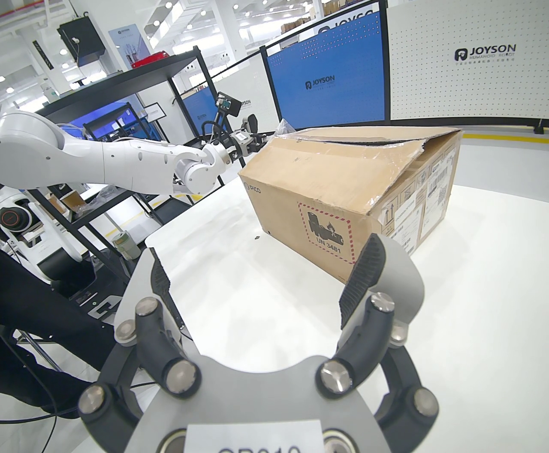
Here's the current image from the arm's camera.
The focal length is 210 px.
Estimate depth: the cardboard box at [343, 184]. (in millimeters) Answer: It's about 255 millimeters away.
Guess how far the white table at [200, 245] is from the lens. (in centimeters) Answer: Roughly 57.8 centimeters.
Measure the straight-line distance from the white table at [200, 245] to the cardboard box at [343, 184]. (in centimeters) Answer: approx 43.3 centimeters
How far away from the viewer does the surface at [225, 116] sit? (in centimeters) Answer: Estimated at 47.3 centimeters.
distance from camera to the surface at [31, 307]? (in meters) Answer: Looks like 0.628 meters.
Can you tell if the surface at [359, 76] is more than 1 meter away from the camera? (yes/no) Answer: yes
